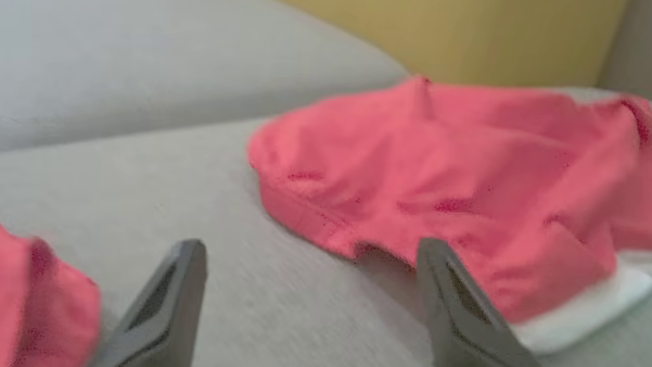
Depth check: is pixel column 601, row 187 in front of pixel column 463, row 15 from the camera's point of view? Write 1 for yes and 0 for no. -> 1
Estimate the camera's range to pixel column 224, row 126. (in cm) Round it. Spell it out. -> Thirty-nine centimetres
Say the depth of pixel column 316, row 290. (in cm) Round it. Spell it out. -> Twenty-three centimetres
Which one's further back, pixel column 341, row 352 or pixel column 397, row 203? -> Pixel column 397, row 203
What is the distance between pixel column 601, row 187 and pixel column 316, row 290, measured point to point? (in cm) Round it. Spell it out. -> Fifteen centimetres
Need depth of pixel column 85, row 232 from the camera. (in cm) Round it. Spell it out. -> Twenty-five centimetres
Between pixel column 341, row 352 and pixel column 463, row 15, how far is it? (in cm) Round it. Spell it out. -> Sixty-two centimetres
